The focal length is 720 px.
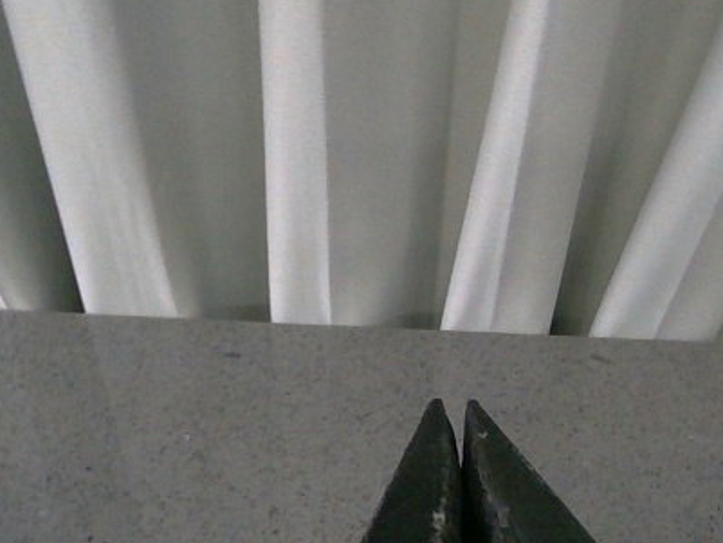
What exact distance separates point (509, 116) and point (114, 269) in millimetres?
315

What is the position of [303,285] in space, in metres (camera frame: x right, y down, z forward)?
(-0.043, 0.011, 0.547)

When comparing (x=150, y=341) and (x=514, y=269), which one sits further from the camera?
(x=150, y=341)

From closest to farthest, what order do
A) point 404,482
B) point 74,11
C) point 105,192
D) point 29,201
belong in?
point 404,482 → point 74,11 → point 105,192 → point 29,201

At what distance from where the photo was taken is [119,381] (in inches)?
20.51

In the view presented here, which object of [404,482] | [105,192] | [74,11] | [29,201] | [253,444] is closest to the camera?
[404,482]

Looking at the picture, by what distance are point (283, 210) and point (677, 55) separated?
27.8cm

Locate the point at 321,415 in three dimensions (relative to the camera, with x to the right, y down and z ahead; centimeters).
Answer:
(-2.7, 9.8, 49.2)

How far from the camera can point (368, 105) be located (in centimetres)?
46.1

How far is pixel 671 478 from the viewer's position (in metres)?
0.447

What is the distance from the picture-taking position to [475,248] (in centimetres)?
51.2

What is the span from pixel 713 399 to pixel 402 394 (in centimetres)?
22.3

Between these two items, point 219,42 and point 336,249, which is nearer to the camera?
point 219,42

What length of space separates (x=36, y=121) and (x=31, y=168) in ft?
0.234

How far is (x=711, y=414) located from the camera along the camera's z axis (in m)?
0.497

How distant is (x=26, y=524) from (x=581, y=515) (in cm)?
32.5

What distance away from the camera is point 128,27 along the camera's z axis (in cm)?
43.6

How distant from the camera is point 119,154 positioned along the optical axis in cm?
47.9

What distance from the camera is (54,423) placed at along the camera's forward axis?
48.5cm

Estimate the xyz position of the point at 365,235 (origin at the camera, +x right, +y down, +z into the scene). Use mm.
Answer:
(3, -26, 521)

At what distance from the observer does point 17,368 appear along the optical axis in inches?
20.95

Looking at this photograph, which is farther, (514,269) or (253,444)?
(514,269)

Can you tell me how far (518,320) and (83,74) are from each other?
0.352 meters
